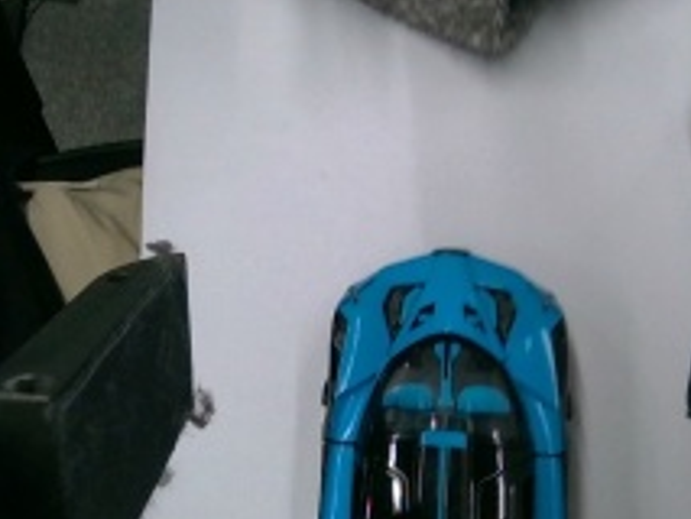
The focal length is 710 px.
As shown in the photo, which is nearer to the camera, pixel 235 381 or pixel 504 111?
pixel 235 381

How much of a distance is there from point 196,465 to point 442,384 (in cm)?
8.0

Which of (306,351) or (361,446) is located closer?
(361,446)

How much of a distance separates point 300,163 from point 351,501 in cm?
12.4

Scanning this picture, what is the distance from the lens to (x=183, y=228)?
25.2cm

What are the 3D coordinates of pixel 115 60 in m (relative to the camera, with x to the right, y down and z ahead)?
(-0.385, -0.335, 1.188)

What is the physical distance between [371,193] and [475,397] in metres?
0.088

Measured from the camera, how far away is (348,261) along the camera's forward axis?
9.36 inches

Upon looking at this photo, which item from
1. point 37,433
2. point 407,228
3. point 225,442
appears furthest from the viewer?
point 407,228

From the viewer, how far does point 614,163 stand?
24.0 cm

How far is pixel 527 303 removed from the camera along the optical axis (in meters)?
0.202

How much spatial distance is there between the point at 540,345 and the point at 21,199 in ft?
0.985

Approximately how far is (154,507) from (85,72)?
3.654 ft

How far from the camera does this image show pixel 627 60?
0.258 metres

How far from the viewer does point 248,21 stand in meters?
0.291

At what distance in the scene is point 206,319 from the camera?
23.6 centimetres

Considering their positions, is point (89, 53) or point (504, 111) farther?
point (89, 53)

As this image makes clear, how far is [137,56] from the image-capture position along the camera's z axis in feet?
3.881

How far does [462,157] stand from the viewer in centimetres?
24.9

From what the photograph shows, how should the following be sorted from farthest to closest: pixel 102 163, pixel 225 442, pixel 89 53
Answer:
pixel 89 53 → pixel 102 163 → pixel 225 442

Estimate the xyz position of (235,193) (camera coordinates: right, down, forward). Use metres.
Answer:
(-0.039, -0.024, 0.256)

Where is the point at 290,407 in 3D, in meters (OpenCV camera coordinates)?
(-0.017, 0.045, 0.219)

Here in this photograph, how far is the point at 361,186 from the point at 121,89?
1.012m
